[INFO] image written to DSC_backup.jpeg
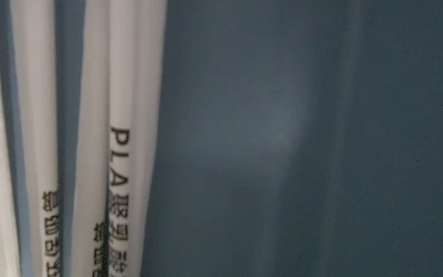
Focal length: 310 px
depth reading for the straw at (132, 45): 7 cm
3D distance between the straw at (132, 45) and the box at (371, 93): 5 cm
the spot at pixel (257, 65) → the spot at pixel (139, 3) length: 3 cm
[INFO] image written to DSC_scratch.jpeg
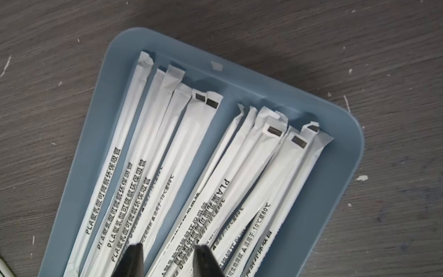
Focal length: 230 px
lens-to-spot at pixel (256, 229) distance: 21 cm
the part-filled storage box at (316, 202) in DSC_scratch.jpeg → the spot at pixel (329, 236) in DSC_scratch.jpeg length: 5 cm
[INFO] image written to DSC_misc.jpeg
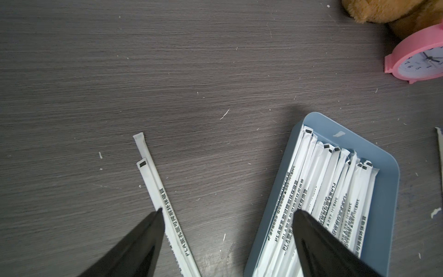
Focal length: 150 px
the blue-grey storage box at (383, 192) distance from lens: 26 cm
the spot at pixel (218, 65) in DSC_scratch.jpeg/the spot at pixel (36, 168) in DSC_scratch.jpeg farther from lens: the spot at pixel (36, 168) in DSC_scratch.jpeg
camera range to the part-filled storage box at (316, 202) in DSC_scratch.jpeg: 20 cm
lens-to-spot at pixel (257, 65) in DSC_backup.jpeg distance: 7 cm
